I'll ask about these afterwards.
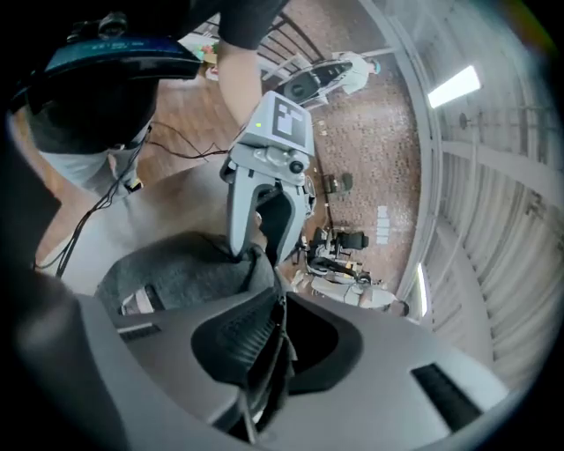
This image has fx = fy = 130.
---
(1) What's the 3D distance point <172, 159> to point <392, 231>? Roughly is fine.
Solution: 4.4 m
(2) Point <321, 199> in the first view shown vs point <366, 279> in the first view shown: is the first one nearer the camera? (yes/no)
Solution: No
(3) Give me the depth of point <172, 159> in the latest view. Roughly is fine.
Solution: 0.9 m
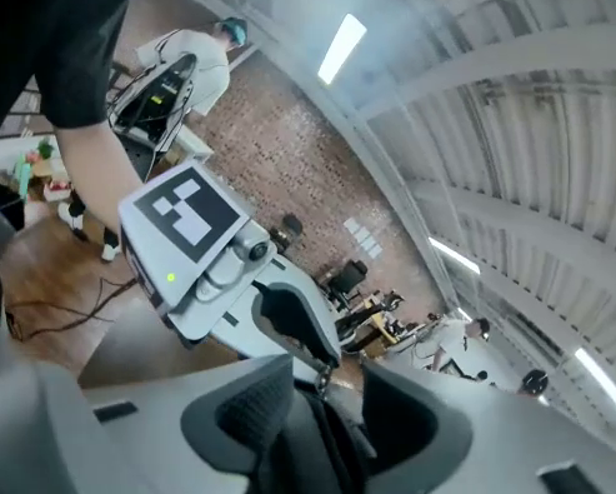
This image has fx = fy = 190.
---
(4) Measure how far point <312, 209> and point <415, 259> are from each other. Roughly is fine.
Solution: 2.9 m
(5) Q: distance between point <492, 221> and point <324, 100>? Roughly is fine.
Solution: 3.0 m
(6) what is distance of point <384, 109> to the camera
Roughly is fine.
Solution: 1.9 m
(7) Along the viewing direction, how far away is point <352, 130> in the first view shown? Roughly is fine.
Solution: 2.3 m
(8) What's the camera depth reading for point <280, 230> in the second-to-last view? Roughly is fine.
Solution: 0.2 m
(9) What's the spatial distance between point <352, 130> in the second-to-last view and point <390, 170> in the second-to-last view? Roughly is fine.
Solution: 1.2 m
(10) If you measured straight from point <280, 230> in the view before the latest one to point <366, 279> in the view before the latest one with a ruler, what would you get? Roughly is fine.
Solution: 1.8 m
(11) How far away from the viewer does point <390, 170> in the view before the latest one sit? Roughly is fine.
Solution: 2.3 m
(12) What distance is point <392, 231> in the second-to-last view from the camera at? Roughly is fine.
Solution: 2.9 m
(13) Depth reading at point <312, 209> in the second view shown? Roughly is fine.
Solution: 3.5 m
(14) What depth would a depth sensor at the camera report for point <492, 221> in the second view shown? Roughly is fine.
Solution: 1.6 m
